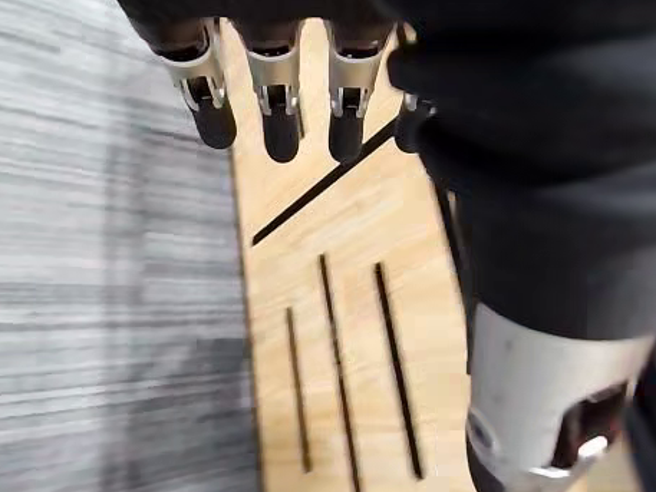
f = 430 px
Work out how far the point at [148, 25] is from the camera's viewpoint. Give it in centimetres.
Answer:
Approximately 10.0 centimetres.
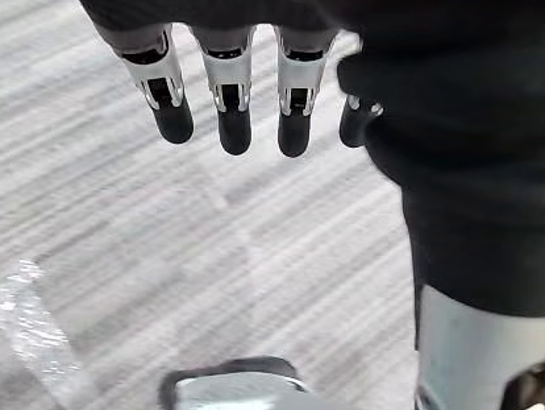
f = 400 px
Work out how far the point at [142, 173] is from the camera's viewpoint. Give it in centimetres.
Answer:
Approximately 56.5 centimetres.
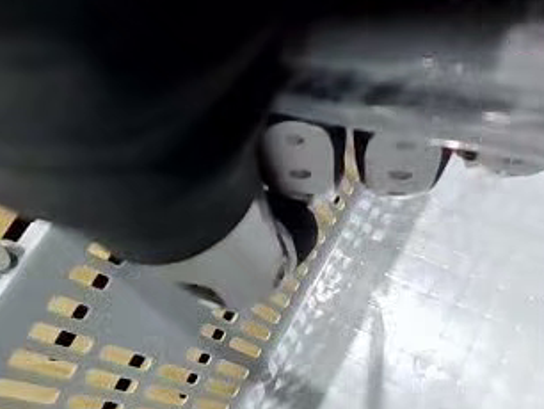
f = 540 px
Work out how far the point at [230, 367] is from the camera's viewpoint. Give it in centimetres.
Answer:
Approximately 34.3 centimetres.
